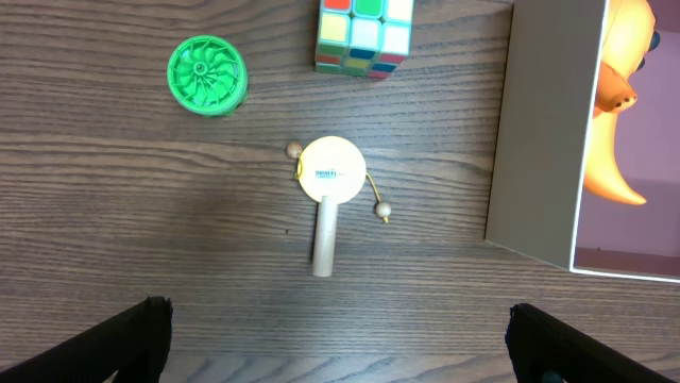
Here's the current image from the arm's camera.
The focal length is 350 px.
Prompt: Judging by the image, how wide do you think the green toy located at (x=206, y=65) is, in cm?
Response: 5.2 centimeters

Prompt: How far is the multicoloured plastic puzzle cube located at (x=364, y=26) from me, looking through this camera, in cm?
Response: 20.4 centimeters

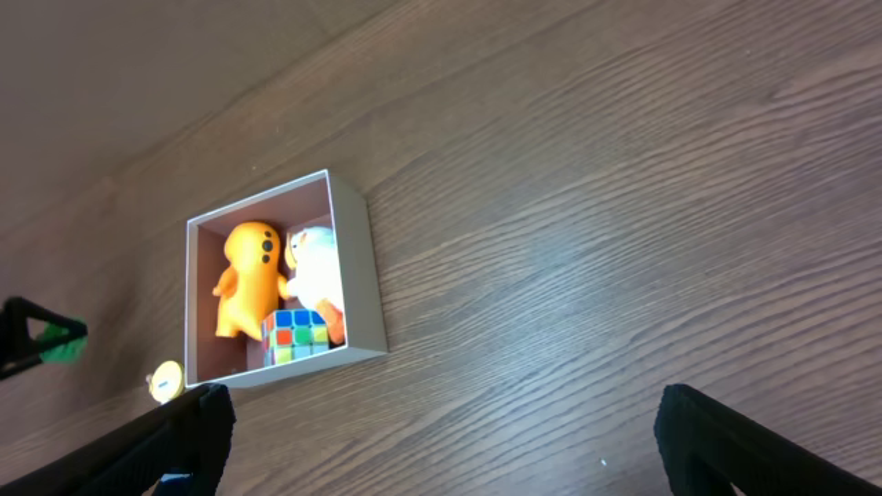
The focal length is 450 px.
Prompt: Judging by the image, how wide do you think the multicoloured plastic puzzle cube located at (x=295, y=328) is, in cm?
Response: 5.2 centimeters

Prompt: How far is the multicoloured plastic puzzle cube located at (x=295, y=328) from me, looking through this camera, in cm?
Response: 47.0 centimeters

